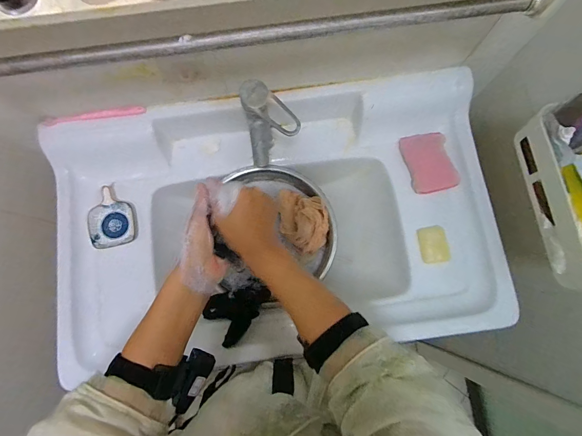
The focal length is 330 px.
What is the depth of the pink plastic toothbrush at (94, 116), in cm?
60.6
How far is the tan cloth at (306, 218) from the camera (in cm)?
65.3
